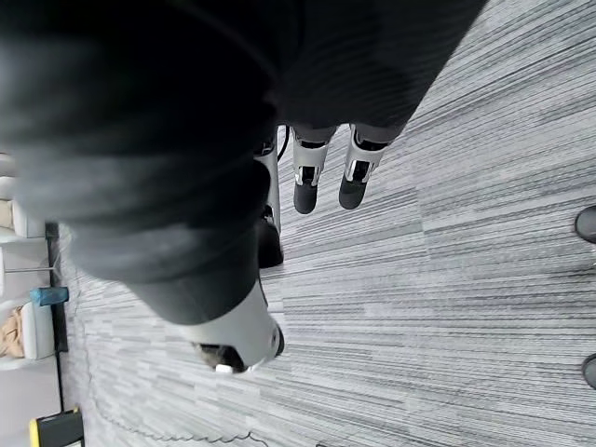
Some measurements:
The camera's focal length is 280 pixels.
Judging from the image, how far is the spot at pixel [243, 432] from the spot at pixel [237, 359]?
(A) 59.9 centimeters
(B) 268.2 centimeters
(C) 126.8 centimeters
(C)
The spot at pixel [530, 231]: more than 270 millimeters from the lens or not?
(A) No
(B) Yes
(B)
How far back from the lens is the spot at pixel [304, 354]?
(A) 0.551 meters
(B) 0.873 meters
(B)
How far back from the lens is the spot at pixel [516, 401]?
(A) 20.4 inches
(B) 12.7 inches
(A)
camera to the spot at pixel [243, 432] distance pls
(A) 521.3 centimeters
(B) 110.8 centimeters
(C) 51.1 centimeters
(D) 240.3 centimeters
(B)
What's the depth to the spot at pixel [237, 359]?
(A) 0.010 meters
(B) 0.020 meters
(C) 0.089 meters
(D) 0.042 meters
(C)
